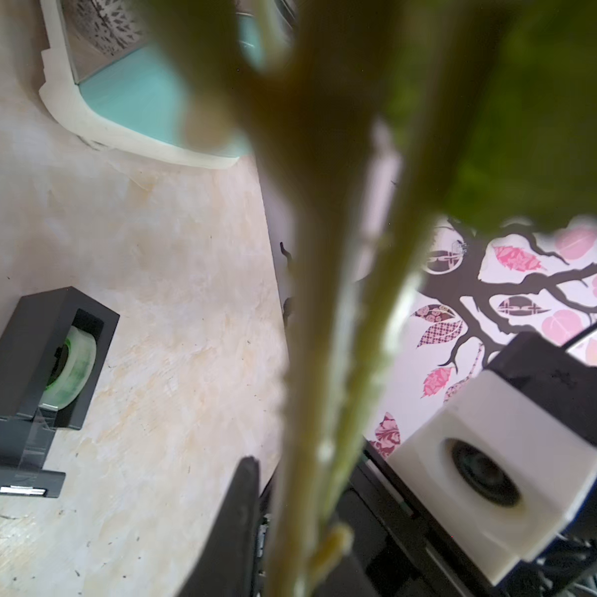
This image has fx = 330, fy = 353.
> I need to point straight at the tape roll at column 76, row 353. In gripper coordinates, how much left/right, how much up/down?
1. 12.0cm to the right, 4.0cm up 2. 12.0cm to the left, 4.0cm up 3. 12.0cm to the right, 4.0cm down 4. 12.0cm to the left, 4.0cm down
4
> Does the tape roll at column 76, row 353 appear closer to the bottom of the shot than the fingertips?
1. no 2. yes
1
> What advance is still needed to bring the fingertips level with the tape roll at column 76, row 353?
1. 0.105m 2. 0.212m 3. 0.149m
1
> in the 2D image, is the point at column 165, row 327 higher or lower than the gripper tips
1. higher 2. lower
1
